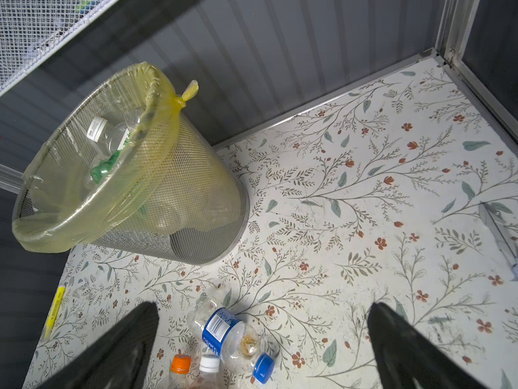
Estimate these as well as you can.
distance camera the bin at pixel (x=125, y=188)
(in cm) 23.6 cm.
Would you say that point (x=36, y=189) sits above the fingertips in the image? Yes.
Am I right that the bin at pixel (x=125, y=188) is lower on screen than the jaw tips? No.
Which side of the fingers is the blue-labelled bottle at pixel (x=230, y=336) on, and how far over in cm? Left: 5.4 cm.
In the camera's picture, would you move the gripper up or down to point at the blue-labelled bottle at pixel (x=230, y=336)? Down.
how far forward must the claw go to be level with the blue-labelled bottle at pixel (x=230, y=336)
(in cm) 13.9 cm.
